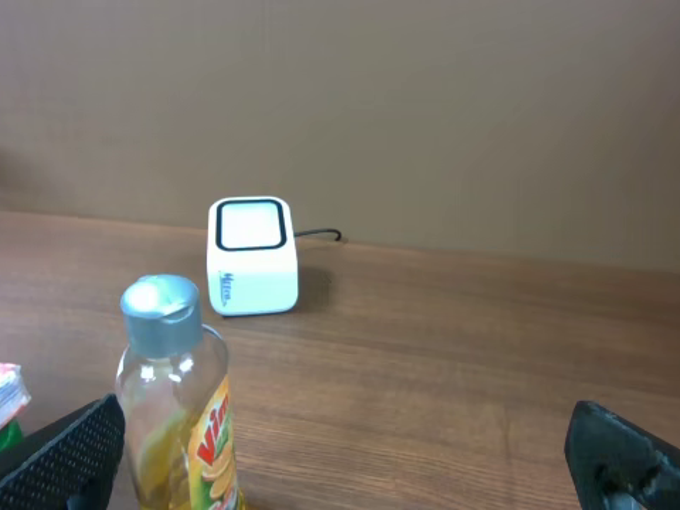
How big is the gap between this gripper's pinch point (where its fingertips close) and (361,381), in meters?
0.302

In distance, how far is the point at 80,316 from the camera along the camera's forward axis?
464 mm

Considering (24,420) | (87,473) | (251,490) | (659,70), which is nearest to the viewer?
(87,473)

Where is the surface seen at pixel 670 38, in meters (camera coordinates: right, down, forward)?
(0.350, -0.229, 0.477)

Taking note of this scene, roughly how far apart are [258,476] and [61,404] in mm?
173

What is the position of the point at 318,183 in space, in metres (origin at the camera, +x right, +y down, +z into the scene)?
(-0.029, -0.096, 0.619)

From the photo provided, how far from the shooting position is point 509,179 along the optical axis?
1.876 ft

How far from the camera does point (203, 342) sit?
207 millimetres

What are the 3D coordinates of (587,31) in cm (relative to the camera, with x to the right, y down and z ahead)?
(26.7, -24.1, 48.7)

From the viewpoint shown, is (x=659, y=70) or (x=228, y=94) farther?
(x=228, y=94)

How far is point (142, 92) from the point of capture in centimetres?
60.7

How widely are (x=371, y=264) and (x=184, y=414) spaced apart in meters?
0.406

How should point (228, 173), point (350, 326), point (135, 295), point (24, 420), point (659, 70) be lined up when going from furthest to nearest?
1. point (228, 173)
2. point (659, 70)
3. point (350, 326)
4. point (24, 420)
5. point (135, 295)

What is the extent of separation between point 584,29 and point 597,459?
1.763 ft

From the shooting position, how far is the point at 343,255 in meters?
0.606

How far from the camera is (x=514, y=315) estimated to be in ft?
1.595

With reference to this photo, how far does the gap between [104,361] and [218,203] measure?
202 millimetres

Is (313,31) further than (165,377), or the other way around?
(313,31)

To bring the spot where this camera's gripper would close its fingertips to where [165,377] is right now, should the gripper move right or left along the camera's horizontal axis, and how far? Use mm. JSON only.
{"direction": "left", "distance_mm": 75}

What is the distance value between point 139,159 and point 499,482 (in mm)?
596

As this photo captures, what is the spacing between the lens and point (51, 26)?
58.8 centimetres

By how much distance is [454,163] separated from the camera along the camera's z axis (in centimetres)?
57.5

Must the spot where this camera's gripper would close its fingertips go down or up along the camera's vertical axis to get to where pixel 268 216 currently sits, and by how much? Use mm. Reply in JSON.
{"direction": "up", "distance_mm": 77}

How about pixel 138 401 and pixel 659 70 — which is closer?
pixel 138 401

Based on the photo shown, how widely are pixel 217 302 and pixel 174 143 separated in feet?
0.925

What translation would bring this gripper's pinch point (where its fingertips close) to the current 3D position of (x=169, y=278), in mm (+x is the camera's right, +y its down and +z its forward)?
(-74, -25, 103)

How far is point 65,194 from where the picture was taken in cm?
69.8
